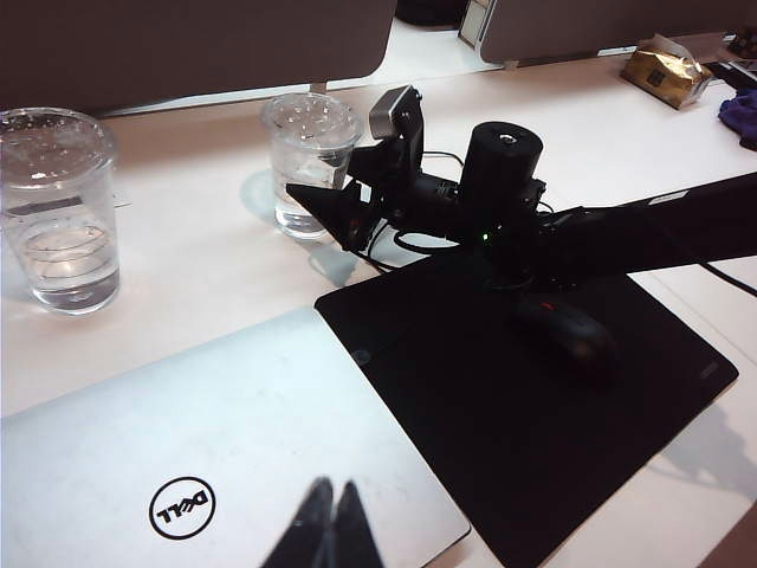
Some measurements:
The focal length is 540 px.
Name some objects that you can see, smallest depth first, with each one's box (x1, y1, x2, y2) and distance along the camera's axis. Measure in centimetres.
clear plastic cup: [0, 108, 119, 315], 37.1 cm
silver Dell laptop: [1, 309, 470, 568], 37.5 cm
black mouse pad: [316, 256, 738, 568], 45.1 cm
clear plastic cup: [261, 93, 363, 239], 48.4 cm
black computer mouse: [513, 295, 620, 383], 51.6 cm
computer monitor: [0, 0, 395, 111], 56.0 cm
computer monitor: [475, 0, 757, 63], 90.5 cm
gold foil package: [621, 34, 713, 109], 101.3 cm

